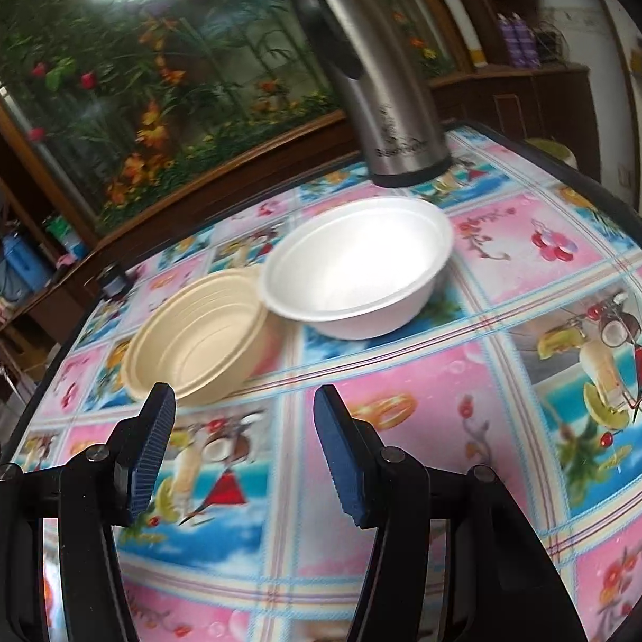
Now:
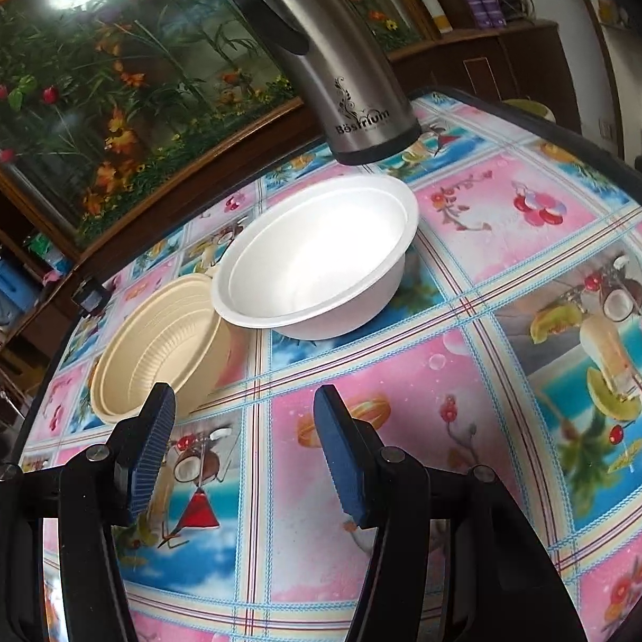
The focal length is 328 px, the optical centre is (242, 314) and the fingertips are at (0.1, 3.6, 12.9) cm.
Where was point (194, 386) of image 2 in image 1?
[230, 373]
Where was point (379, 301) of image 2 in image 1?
[409, 311]
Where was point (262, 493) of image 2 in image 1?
[293, 474]
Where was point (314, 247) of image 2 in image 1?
[350, 257]
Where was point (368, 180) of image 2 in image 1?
[406, 203]
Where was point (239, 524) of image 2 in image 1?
[268, 502]
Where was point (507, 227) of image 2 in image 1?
[524, 259]
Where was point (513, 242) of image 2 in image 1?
[529, 272]
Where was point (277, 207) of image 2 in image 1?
[319, 217]
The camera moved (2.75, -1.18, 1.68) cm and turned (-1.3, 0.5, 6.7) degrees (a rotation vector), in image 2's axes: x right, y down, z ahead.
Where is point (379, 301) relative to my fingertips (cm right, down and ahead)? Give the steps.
In image 1: (409, 311)
Lens distortion: too large to triangulate
Estimated depth ≈ 17.0 cm
Right of the camera ≈ 7.6 cm
Down from the camera ≈ -0.7 cm
From the fingertips = (right, down, depth) - fingertips = (7.6, -0.7, 17.0) - (0.1, 3.6, 12.9) = (7.5, -4.3, 4.1) cm
Is that point where the fingertips would close? no
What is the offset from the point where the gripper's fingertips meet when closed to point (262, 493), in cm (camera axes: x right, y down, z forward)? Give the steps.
In image 1: (293, 474)
Lens distortion: too large to triangulate
Estimated depth ≈ 15.9 cm
Right of the camera ≈ 1.1 cm
Down from the camera ≈ 9.8 cm
From the fingertips = (right, down, depth) - fingertips = (1.1, 9.8, 15.9) - (0.1, 3.6, 12.9) = (1.0, 6.2, 3.0) cm
Is that point where the fingertips would close? no
